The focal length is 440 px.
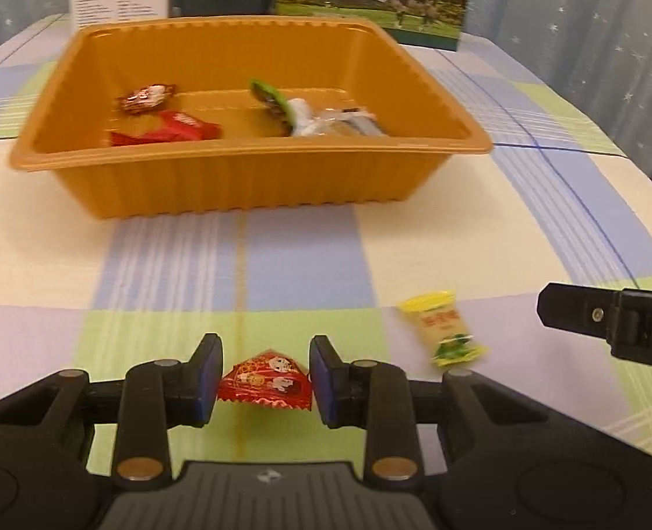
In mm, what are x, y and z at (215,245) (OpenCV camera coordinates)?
(-63, -11, 243)

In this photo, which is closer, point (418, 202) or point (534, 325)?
point (534, 325)

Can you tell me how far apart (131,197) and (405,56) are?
23.9 cm

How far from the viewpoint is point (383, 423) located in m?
0.077

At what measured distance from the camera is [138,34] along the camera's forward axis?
308mm

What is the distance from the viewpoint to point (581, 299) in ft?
0.512

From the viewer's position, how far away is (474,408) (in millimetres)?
81

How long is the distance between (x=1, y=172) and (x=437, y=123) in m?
0.323

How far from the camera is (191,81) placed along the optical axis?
0.348 metres

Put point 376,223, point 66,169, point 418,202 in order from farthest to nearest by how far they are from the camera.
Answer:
point 418,202 > point 376,223 > point 66,169

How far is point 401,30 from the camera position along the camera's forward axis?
0.547 meters

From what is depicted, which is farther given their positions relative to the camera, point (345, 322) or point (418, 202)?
point (418, 202)

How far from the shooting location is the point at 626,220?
338 mm

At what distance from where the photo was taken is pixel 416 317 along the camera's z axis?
0.222 m

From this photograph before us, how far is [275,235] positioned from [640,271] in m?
0.295

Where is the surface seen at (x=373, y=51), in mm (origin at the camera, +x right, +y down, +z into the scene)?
(47, -188, 353)

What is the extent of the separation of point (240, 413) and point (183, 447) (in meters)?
0.029
